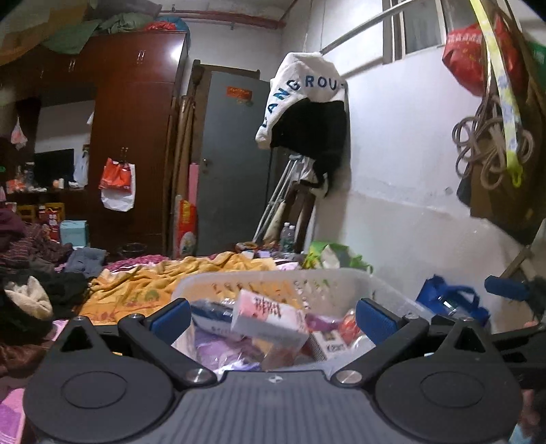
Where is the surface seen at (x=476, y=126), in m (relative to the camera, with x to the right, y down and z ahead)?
(0.471, -0.267, 0.397)

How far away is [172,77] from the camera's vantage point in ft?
5.921

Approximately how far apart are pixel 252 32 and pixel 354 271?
3204 millimetres

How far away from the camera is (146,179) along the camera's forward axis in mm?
2036

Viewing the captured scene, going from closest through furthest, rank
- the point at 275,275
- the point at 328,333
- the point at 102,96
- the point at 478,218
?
the point at 328,333 < the point at 275,275 < the point at 478,218 < the point at 102,96

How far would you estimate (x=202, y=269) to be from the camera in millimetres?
1144

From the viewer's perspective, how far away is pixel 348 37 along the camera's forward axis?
925mm

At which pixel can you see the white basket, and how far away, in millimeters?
[345,278], 381 millimeters

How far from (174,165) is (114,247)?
0.994 m

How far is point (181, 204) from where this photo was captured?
236.4 cm

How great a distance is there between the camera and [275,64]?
2.456m

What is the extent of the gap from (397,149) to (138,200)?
207.8 cm

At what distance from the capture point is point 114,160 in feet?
6.171

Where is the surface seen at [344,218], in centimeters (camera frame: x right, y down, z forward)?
(38.8, -13.2, 132.9)

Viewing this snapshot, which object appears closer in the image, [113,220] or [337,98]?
[337,98]

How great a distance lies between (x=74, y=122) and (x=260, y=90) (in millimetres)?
2120

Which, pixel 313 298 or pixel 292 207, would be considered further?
pixel 292 207

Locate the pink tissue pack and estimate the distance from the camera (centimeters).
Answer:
[270,316], 22.9 centimeters

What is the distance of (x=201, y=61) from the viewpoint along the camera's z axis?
2.249 metres
